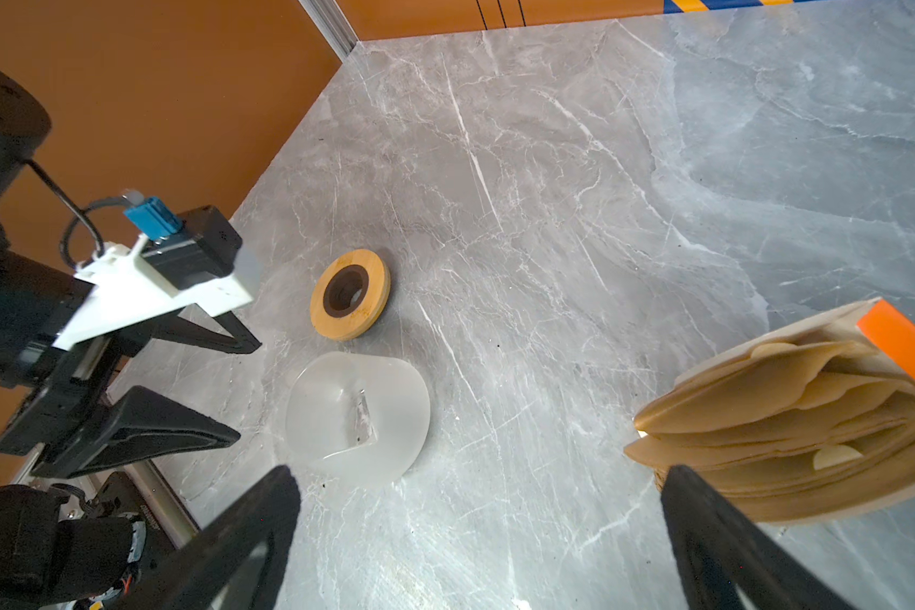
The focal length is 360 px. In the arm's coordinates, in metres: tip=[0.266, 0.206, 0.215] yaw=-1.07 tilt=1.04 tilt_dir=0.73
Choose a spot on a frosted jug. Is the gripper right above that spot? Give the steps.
Frosted jug: at (360, 416)
Where the gripper would land: (586, 494)
Offset right in the image ≈ -0.204 m
Offset up in the image ≈ 0.064 m
Image right, in the arm's axes = (cos(yaw), sin(yaw)) = (cos(-1.07), sin(-1.07)) = (0.480, -0.877)
Image up, in the arm's axes = (-sin(yaw), cos(yaw)) = (0.877, 0.480)
Move = offset right × image right + offset up × image up = -0.204 × (0.480, -0.877) + 0.064 × (0.877, 0.480) = (-0.042, 0.210) m
New position = tip + move = (0.266, 0.206) + (-0.042, 0.210) = (0.224, 0.416) m
Length of the move = √((-0.042)² + 0.210²) = 0.214 m
Lined up (within 0.02 m)? 0.214 ≥ 0.02, so no
